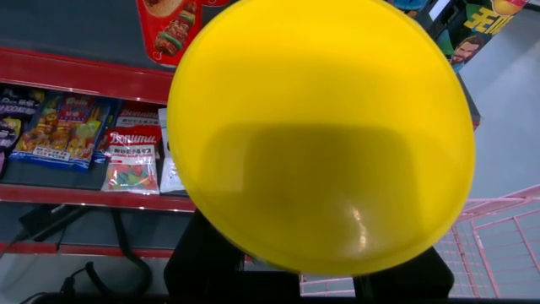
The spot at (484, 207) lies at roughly 653mm from the camera.
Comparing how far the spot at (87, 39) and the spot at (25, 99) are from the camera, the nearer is the spot at (87, 39).
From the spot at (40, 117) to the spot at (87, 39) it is 482mm.
